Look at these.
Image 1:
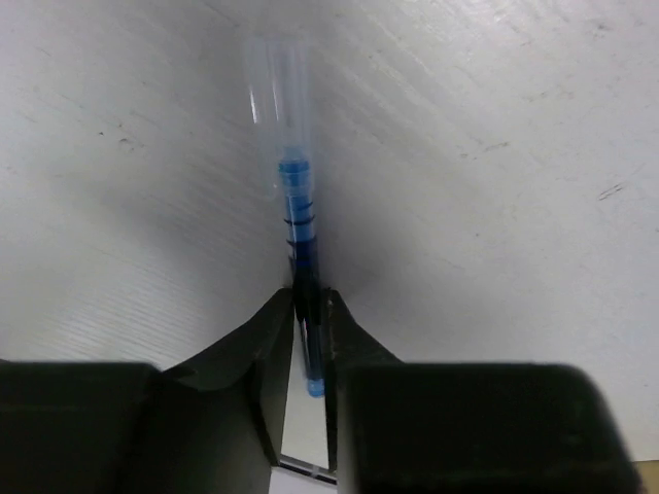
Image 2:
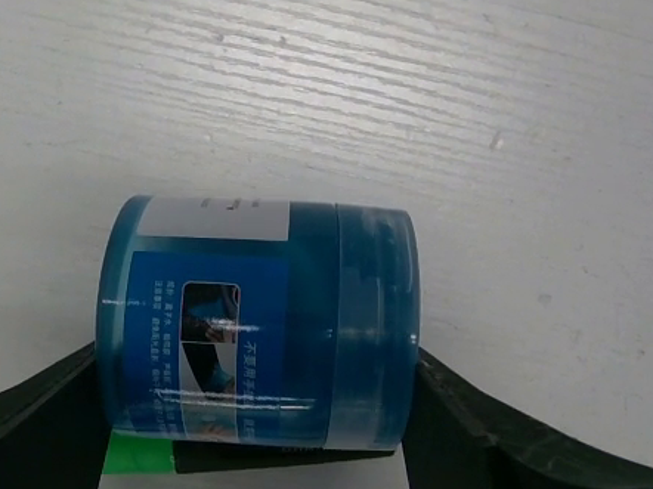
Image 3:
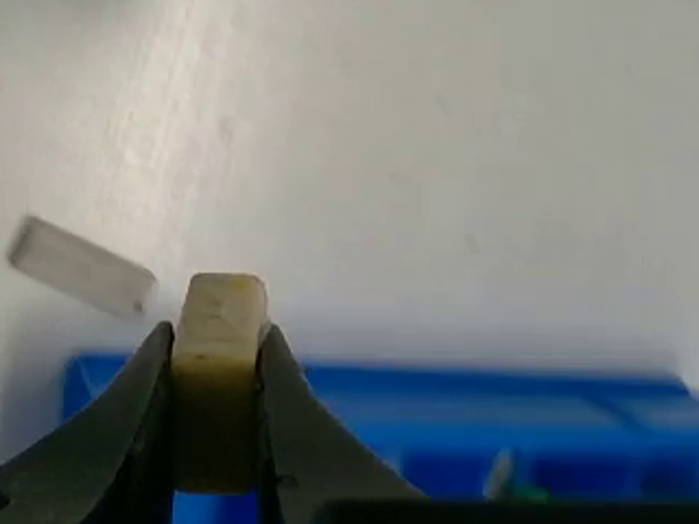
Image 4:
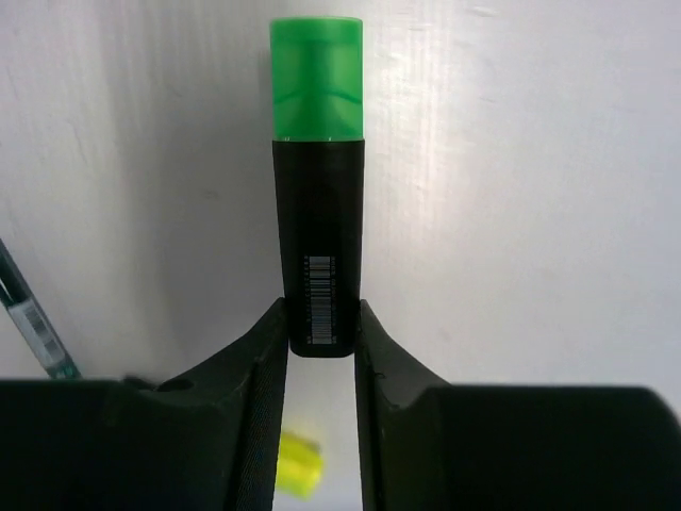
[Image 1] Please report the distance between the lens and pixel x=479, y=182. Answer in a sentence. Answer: The camera sees pixel x=479, y=182 at a depth of 11.9 cm.
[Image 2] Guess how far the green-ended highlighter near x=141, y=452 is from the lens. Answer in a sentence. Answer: From where the picture was taken, the green-ended highlighter near x=141, y=452 is about 18.0 cm away.
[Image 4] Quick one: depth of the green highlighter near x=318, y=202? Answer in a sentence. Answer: Judging by eye, the green highlighter near x=318, y=202 is 11.3 cm from the camera.
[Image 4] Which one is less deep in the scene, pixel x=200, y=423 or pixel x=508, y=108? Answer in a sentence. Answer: Comparing pixel x=200, y=423 and pixel x=508, y=108, the smaller distance from the camera belongs to pixel x=200, y=423.
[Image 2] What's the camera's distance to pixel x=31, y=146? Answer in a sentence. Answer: Pixel x=31, y=146 sits 17.6 cm from the camera.
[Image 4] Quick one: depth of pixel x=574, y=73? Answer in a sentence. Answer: Pixel x=574, y=73 is at a depth of 16.0 cm.
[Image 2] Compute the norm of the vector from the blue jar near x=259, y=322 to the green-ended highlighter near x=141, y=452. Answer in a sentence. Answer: Between the blue jar near x=259, y=322 and the green-ended highlighter near x=141, y=452, the distance is 8.6 cm.
